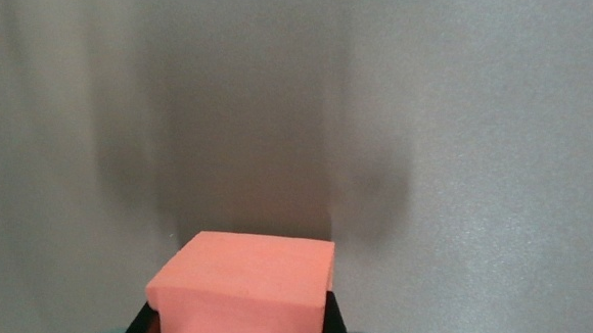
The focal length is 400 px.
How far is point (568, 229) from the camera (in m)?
0.154
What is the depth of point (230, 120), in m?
0.184
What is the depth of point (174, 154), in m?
0.195
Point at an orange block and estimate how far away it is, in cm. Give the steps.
Position in the image: (246, 327)
Edge pixels: (161, 322), (322, 322)
Size in pixels = 322 - 161 = 161 px
True size ≈ 5.5 cm
Depth = focal length * true size / size in pixels = 400 * 5.5 / 161 = 13.7 cm
